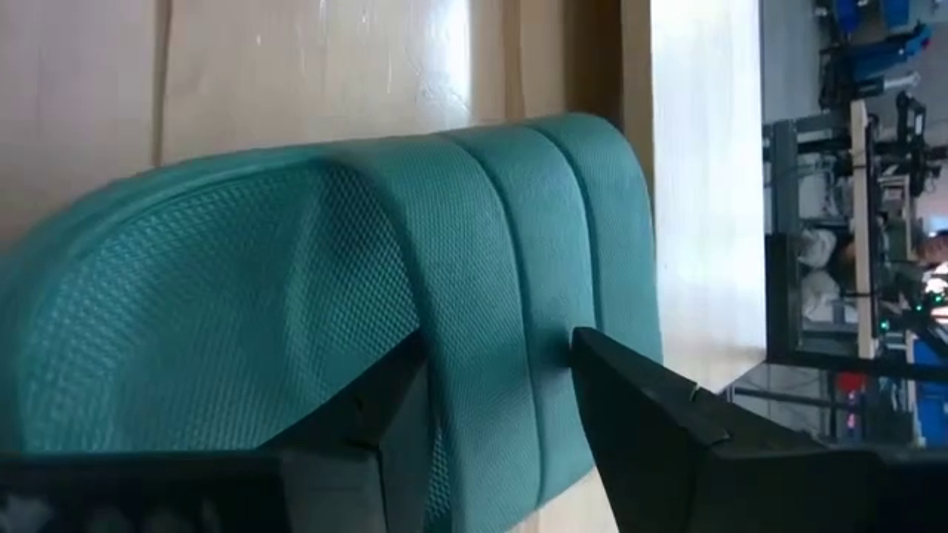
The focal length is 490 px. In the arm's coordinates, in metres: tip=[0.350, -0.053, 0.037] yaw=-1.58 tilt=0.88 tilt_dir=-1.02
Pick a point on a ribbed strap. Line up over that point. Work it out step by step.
Ribbed strap: pixel (504, 369)
Spot straight below the gripper: (518, 344)
Offset right in the image ≈ -0.009 m
Offset up in the image ≈ -0.004 m
Image right, in the arm's axes = (cos(yaw), sin(yaw)) = (cos(-1.58), sin(-1.58)) = (-0.009, -1.000)
Image up, in the arm's axes = (-sin(yaw), cos(yaw)) = (1.000, -0.009)
Move = offset right × image right + offset up × image up = -0.009 × (-0.009, -1.000) + (-0.004) × (1.000, -0.009) = (-0.004, 0.009) m
Goal = tip + move = (0.350, -0.053) + (-0.004, 0.009) = (0.346, -0.044) m
Distance to move = √((-0.004)² + 0.009²) = 0.010 m
Already lined up (within 0.02 m)? 0.010 < 0.02, so yes
